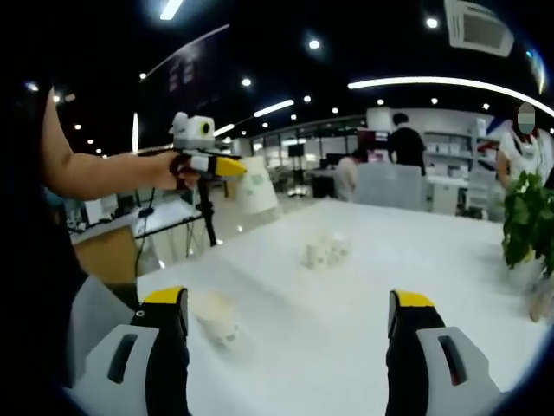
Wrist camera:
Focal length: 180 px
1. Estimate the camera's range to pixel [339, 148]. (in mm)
5580
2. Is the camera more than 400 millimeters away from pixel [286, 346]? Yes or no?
no
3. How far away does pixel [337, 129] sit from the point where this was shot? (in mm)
5411
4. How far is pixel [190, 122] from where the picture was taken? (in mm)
277
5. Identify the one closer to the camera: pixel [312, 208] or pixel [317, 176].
pixel [312, 208]
